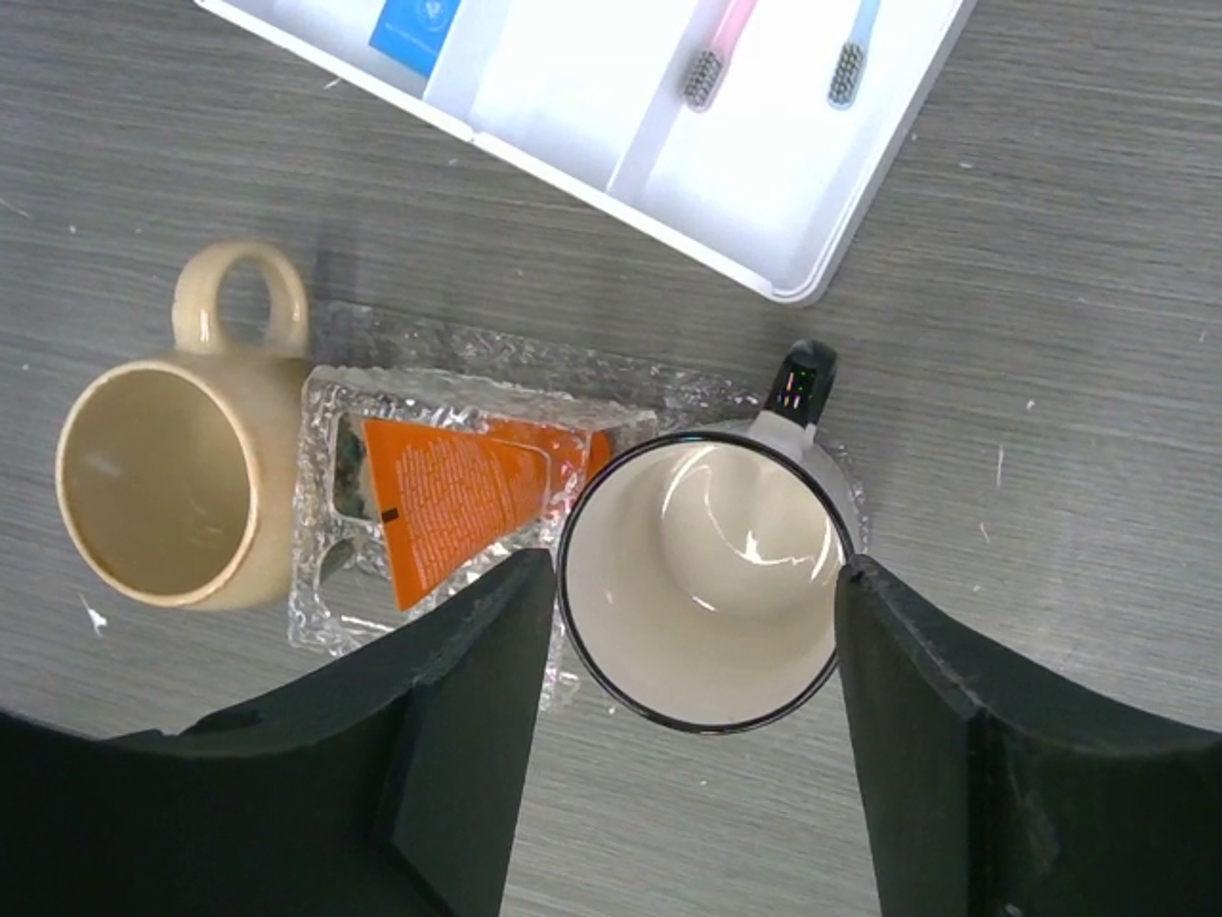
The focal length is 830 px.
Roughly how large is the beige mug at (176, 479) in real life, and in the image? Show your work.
Physical size ≈ 12.2 cm
Edges: (165, 606), (196, 256)
Apparent size = √((196 - 165)² + (606 - 256)²) = 351 px
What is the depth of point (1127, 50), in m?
0.287
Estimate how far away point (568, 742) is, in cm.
36.5
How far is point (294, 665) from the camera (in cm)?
38.9
